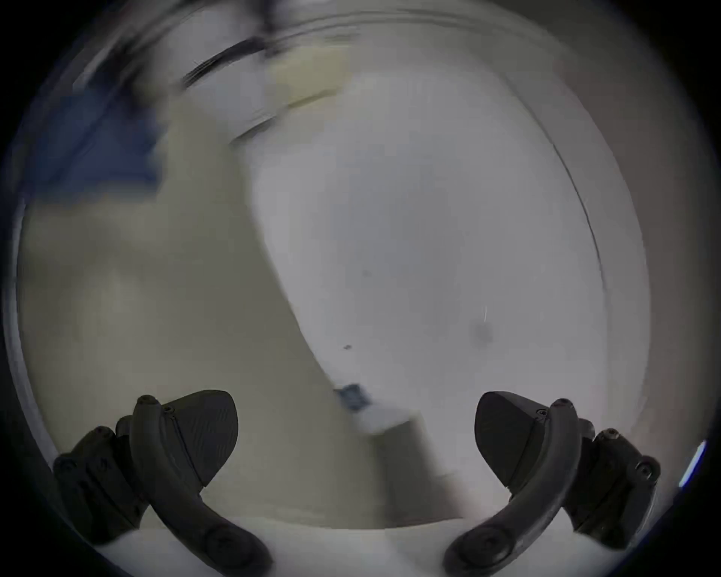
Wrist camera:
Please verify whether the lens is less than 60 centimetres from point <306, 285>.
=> No.
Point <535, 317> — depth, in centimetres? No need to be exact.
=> About 101 centimetres.
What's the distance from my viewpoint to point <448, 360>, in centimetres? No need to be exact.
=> About 112 centimetres.
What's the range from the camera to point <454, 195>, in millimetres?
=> About 1044 millimetres.
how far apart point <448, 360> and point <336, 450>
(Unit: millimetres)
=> About 791 millimetres.
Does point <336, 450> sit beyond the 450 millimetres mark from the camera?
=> Yes.
